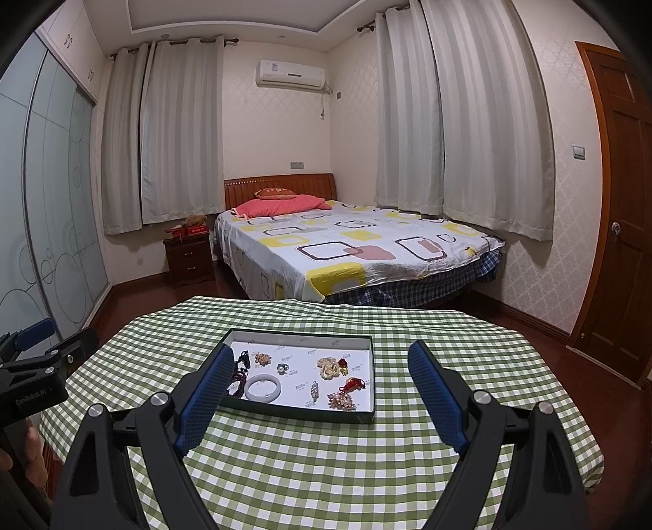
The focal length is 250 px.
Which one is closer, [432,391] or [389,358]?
[432,391]

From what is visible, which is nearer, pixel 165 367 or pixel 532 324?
pixel 165 367

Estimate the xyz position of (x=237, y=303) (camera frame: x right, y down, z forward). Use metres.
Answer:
(-0.302, 0.128, 0.817)

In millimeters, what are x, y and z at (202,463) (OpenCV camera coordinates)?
(-183, 292, 253)

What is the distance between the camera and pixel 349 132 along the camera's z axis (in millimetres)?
2727

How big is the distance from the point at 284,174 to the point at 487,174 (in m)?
2.213

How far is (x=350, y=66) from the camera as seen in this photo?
7.718ft

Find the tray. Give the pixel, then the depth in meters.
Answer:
(299, 414), 0.350 meters

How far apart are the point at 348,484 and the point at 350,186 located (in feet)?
9.754

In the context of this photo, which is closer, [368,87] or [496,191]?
[496,191]

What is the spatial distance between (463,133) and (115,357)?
2204 mm

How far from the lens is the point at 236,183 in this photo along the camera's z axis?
254.7cm

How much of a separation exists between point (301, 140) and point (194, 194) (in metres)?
1.440

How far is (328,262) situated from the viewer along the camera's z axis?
913mm

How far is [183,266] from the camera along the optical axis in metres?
2.153

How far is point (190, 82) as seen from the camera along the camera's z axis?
6.078 ft

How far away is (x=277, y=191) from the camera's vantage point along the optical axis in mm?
2475

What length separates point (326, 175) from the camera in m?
3.107
